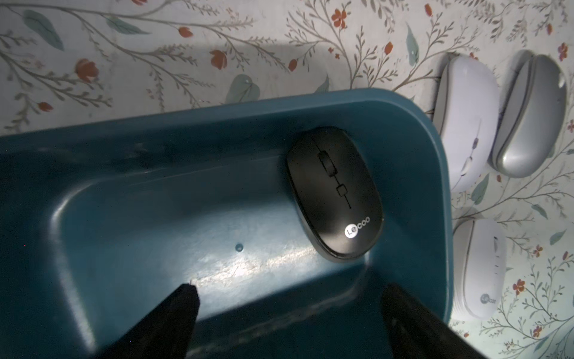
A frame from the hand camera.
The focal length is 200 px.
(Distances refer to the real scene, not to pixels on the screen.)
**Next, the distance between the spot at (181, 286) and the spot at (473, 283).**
23.1 centimeters

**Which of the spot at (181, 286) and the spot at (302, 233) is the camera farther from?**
The spot at (302, 233)

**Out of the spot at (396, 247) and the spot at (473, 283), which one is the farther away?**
The spot at (473, 283)

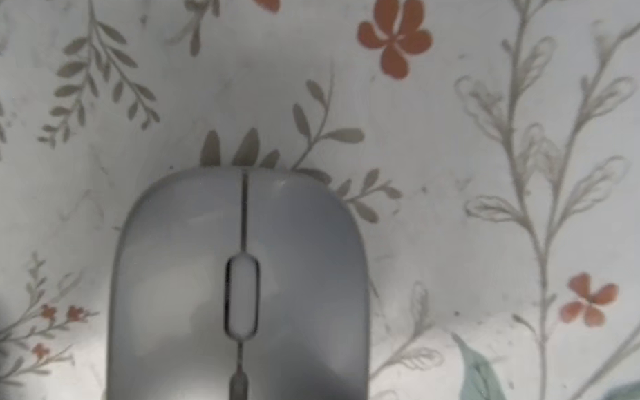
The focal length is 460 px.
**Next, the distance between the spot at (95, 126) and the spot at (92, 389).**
6.4 centimeters

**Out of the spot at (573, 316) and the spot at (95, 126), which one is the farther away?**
The spot at (573, 316)

